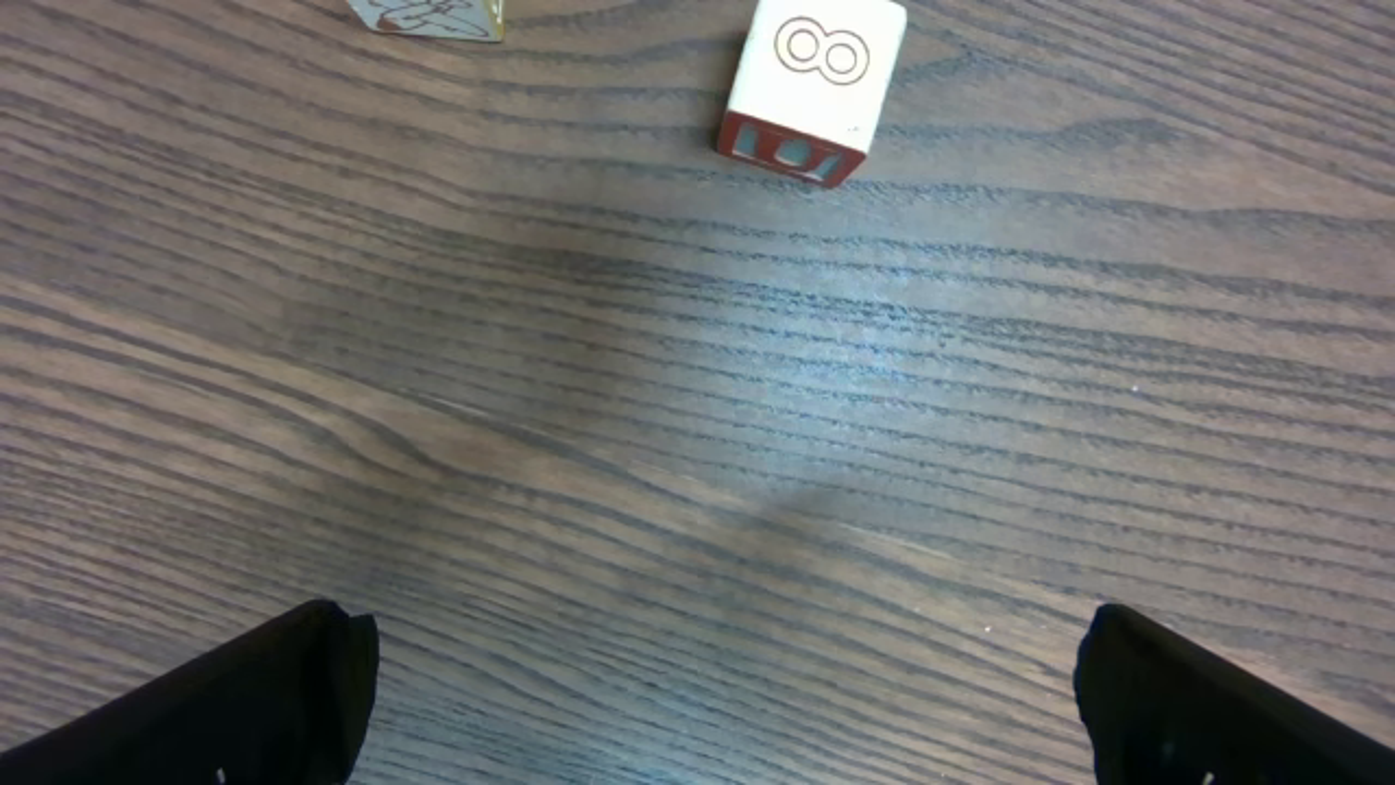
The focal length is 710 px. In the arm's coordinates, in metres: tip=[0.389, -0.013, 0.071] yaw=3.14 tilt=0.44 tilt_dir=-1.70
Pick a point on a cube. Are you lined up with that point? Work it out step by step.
Cube: at (820, 53)
Going straight down, the gripper lands at: (676, 528)
Gap right in the image ~ 0.028 m
Gap up in the image ~ 0.101 m
Image right, in the arm's axes = (cos(yaw), sin(yaw)) = (cos(3.14), sin(3.14)) = (-1.000, 0.002)
Image up, in the arm's axes = (-sin(yaw), cos(yaw)) = (-0.002, -1.000)
Move = gap right * image right + gap up * image up = 0.028 * (-1.000, 0.002) + 0.101 * (-0.002, -1.000) = (-0.028, -0.101) m
Goal = tip + move = (0.389, -0.013) + (-0.028, -0.101) = (0.361, -0.114) m
Distance to move = sqrt((-0.028)**2 + (-0.101)**2) = 0.105 m
Lined up (within 0.02 m)? 0.105 >= 0.02, so no
